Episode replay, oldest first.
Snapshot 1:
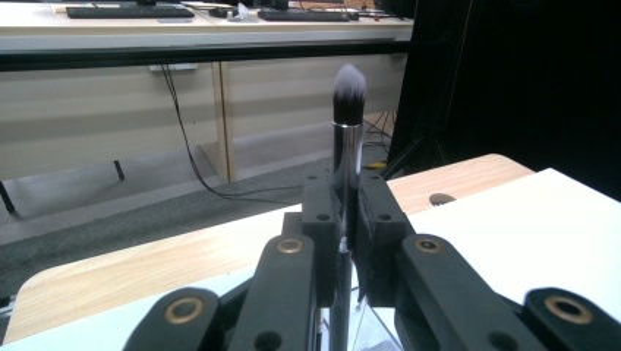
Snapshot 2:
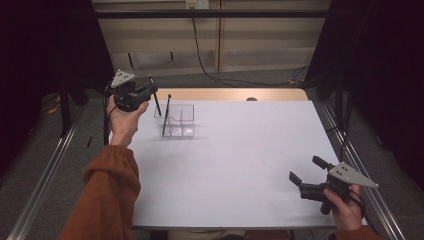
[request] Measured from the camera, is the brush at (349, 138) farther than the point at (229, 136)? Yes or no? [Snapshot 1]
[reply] no
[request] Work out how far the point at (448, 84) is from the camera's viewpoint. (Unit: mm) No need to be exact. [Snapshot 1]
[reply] ~1387mm
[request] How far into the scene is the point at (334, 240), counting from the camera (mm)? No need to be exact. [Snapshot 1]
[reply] ~78mm
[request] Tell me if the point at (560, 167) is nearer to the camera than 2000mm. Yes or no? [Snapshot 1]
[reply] yes
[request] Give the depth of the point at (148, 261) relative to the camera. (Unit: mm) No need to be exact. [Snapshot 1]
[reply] ~368mm
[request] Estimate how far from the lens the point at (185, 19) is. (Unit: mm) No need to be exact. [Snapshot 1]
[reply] ~1225mm
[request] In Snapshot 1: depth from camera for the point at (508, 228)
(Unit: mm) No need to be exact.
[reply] ~431mm
